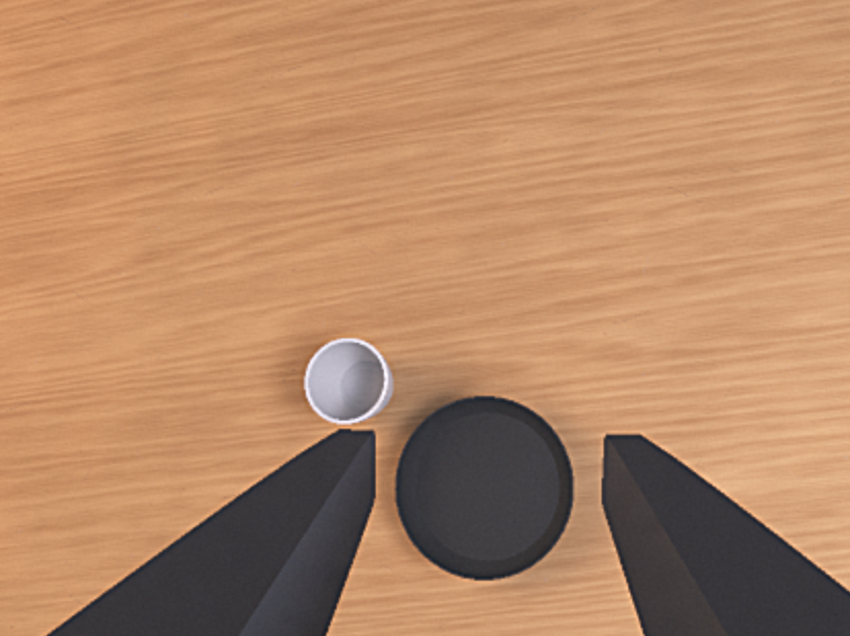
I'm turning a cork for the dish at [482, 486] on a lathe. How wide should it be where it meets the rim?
Roughly 104 mm
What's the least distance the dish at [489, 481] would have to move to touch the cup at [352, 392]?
Roughly 23 mm
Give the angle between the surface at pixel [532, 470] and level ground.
Roughly 0°
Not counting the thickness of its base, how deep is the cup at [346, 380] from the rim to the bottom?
Roughly 35 mm
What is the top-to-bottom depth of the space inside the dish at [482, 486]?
Roughly 14 mm
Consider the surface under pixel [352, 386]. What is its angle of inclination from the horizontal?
Roughly 2°
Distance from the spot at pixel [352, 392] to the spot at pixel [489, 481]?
Roughly 103 mm
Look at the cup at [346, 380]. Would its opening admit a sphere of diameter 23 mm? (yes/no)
Yes
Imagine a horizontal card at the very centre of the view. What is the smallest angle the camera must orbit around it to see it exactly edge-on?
Roughly 72°
